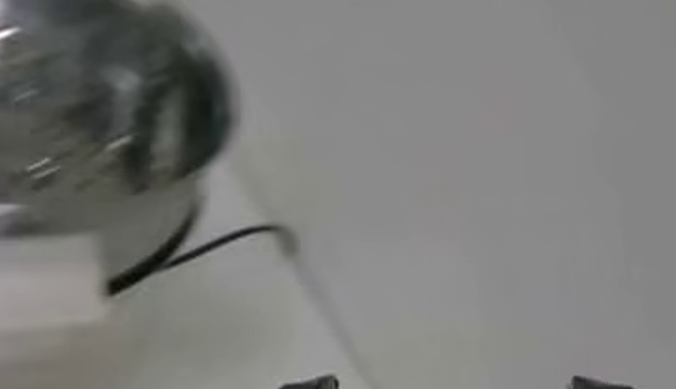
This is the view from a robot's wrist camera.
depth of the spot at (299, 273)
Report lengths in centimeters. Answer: 57.8 centimeters or so.
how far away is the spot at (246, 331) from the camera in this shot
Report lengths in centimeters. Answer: Approximately 51.0 centimeters.
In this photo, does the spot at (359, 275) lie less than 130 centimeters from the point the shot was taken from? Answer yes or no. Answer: yes
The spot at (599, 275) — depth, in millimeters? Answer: The spot at (599, 275) sits about 419 millimeters away.
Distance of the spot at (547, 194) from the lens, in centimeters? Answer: About 46.2 centimeters from the camera.
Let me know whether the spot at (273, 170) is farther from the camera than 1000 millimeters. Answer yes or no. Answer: no
